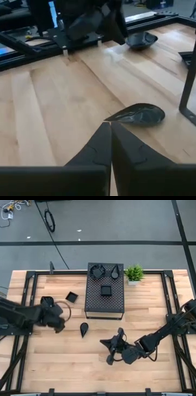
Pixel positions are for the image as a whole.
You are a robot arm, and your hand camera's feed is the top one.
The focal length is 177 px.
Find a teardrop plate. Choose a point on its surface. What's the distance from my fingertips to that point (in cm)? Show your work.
Where the fingertips would meet: at (110, 128), depth ~ 10.9 cm
Teardrop plate: at (139, 115), depth ~ 27.3 cm
Forward = object depth - fingertip depth = 27.3 - 10.9 = 16.4 cm
Right of the fingertips ~ 6.0 cm
Down from the fingertips ~ 0.8 cm
Straight-line distance = sqrt(forward**2 + right**2 + down**2) = sqrt(16.4**2 + 6.0**2 + 0.8**2) = 17.5 cm
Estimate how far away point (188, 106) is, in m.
0.293
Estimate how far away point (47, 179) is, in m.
0.035
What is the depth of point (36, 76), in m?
0.426
